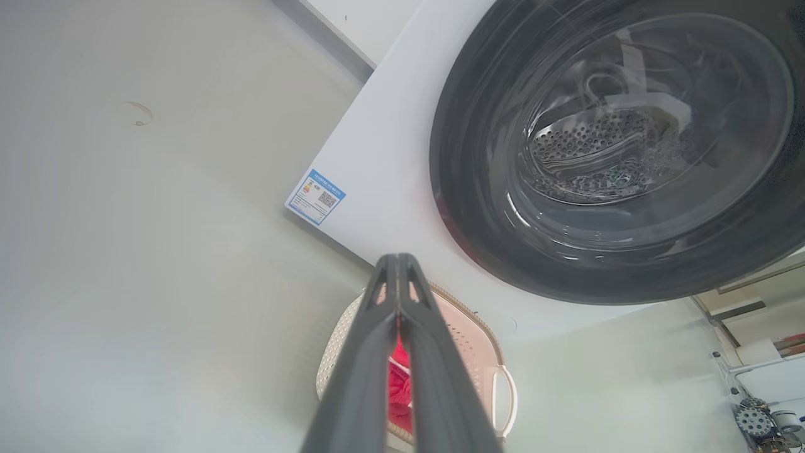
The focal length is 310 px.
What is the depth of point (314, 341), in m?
0.518
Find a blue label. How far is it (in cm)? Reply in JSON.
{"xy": [315, 195], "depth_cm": 54.4}
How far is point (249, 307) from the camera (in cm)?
48.1
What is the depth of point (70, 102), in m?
0.462
